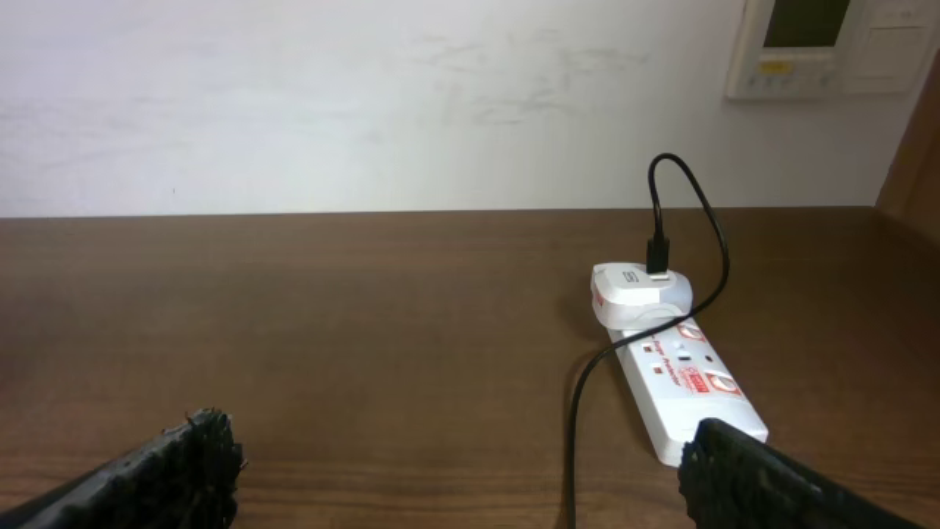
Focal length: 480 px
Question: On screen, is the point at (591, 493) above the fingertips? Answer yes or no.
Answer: no

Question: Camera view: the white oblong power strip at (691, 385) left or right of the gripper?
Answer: right

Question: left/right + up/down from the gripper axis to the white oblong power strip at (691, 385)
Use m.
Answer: right: 0.145 m; down: 0.129 m

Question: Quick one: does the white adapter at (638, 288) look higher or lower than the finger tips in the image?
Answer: higher

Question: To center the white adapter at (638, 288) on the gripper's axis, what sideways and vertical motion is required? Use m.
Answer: right: 0.126 m; down: 0.093 m

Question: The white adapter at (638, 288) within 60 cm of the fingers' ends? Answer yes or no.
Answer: yes

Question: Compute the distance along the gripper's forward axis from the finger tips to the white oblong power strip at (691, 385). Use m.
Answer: ~0.176 m

